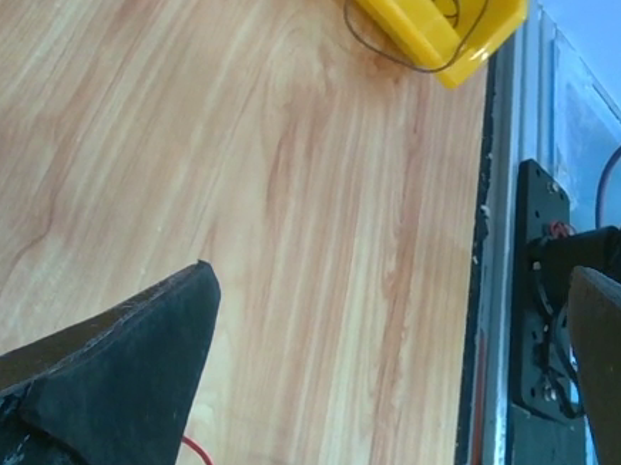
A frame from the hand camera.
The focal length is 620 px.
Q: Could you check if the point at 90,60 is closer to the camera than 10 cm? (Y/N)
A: N
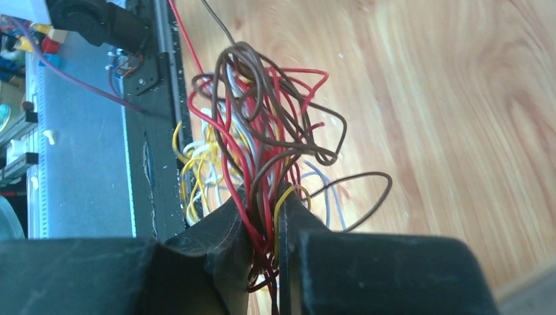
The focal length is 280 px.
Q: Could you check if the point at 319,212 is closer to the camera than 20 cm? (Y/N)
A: N
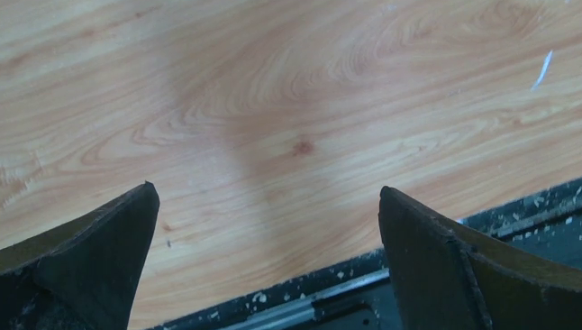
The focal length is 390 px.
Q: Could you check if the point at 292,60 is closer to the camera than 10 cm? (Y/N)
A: N
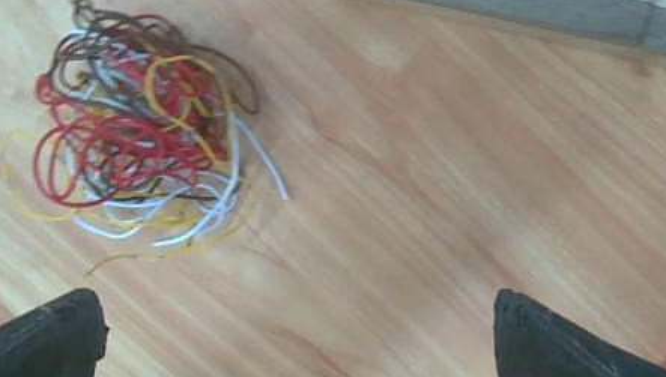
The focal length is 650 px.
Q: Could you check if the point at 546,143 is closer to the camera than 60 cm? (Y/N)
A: Y
